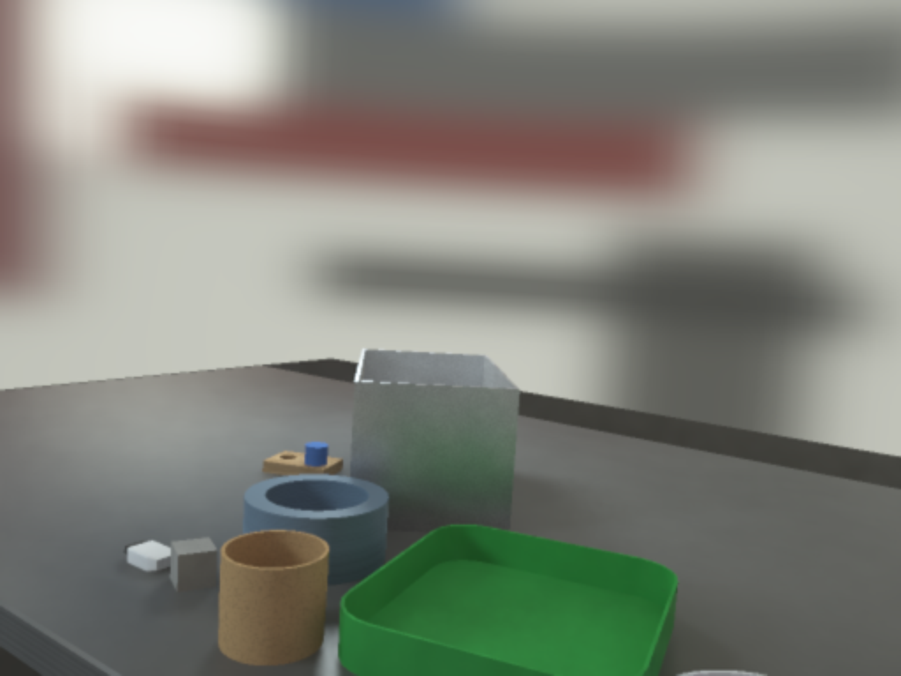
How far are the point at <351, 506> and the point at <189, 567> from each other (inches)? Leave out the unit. 5.4
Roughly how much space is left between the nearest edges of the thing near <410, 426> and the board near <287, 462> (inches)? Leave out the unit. 0.5
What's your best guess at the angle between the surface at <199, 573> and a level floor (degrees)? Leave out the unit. 90
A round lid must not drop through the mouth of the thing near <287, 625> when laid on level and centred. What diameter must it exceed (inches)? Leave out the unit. 2.2
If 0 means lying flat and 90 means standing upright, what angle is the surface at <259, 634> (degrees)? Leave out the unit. 89
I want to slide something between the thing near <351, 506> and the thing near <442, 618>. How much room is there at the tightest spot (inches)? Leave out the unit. 1.3
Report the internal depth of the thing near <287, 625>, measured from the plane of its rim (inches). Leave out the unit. 1.9
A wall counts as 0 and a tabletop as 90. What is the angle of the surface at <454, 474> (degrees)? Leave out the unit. 0
